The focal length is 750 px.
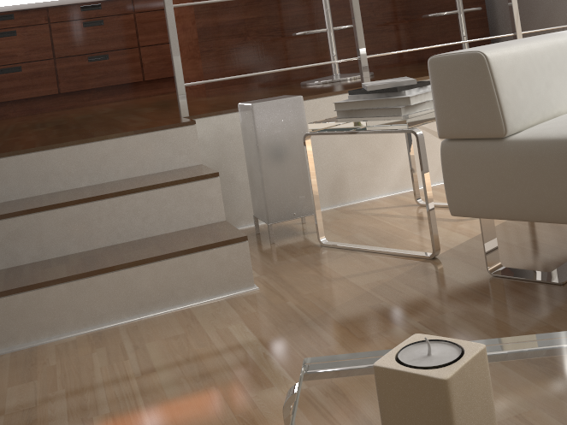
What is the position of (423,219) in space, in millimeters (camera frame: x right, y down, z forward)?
(481, 21, 2626)

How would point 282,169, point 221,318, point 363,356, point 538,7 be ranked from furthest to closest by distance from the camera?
point 538,7 > point 282,169 > point 221,318 > point 363,356

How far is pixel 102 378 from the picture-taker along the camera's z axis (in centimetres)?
173

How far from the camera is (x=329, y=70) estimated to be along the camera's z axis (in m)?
4.27

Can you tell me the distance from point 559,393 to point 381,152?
7.44 feet

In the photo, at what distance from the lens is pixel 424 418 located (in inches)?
23.5

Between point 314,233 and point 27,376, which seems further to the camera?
point 314,233

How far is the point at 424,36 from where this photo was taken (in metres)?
4.43

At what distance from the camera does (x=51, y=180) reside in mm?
2426

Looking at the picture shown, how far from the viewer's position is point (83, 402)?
63.9 inches

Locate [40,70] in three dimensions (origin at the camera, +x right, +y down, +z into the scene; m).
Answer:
(-1.76, -1.01, 5.37)

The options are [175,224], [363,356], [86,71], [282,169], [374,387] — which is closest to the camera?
[374,387]

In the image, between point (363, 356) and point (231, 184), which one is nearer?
point (363, 356)

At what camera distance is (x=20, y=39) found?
208 inches

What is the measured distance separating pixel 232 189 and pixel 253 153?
0.99 feet

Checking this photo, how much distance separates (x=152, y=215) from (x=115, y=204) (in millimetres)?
114

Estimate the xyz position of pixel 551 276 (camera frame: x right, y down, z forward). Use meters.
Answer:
(0.65, 0.15, 1.88)

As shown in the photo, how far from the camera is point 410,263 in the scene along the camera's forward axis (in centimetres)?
217

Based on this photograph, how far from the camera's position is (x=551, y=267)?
1.96m

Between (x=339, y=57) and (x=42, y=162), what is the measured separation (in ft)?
7.50

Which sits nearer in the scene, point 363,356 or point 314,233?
point 363,356

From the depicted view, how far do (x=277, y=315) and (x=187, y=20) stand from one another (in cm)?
266

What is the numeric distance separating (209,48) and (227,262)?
2180 mm
